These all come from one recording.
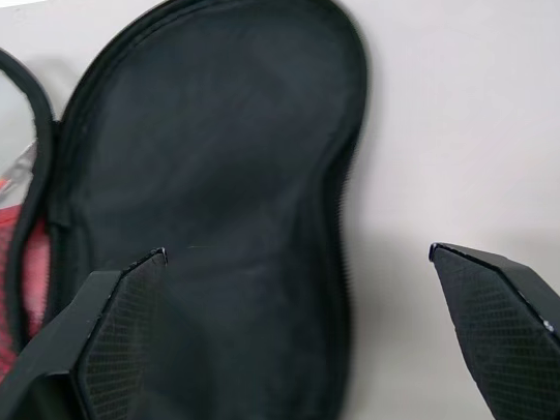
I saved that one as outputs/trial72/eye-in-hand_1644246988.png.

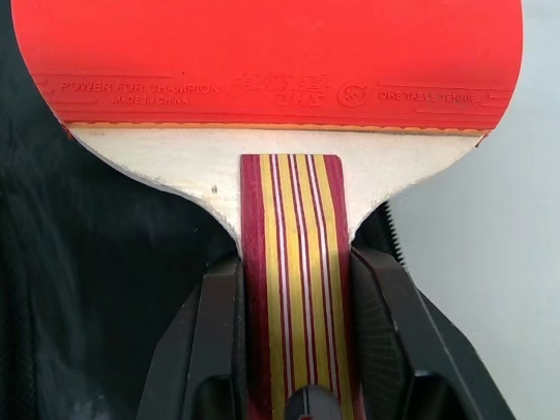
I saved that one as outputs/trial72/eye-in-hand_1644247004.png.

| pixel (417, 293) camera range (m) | 0.072 |
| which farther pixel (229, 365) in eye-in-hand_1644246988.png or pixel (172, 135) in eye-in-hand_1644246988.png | pixel (172, 135) in eye-in-hand_1644246988.png |
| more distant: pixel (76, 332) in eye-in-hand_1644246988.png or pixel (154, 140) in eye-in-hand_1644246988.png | pixel (154, 140) in eye-in-hand_1644246988.png |
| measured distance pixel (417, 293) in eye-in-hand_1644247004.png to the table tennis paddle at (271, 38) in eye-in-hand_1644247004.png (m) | 0.071 |
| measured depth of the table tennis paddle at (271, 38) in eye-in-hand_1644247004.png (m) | 0.104 |
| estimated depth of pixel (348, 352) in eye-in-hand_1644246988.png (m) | 0.160 |
